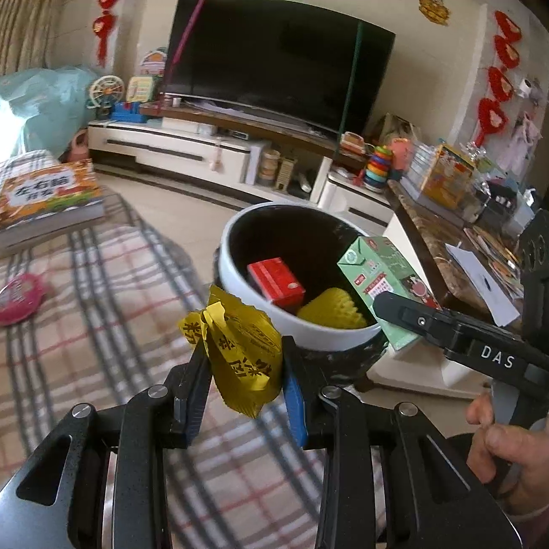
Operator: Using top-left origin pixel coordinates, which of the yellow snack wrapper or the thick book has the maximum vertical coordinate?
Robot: The yellow snack wrapper.
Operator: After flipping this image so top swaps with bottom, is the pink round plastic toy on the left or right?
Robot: Left.
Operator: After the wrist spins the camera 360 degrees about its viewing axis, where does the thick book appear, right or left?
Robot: Left.
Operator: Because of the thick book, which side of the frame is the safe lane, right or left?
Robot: Right.
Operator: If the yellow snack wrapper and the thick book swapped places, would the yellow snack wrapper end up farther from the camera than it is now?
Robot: Yes.
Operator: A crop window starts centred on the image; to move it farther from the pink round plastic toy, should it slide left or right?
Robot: Right.
